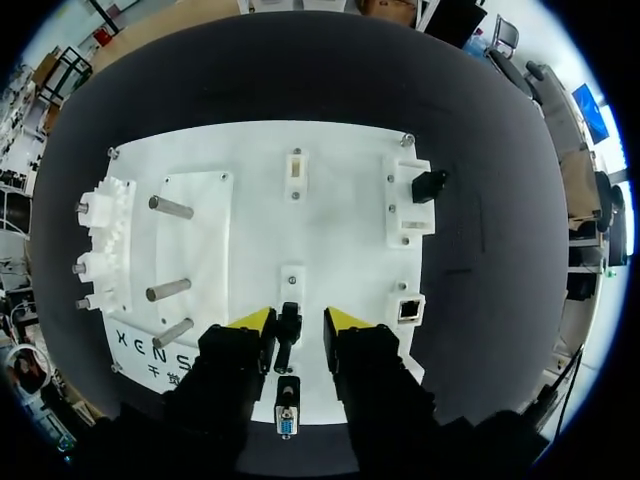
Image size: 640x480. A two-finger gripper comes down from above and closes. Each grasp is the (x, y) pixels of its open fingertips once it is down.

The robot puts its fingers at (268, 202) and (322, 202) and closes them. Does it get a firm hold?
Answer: No

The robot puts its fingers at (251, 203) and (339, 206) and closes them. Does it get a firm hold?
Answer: No

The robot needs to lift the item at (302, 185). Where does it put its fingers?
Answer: [[271, 174], [323, 176]]

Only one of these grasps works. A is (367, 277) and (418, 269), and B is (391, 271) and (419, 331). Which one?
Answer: B

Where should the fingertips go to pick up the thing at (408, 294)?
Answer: [[372, 310], [426, 303]]

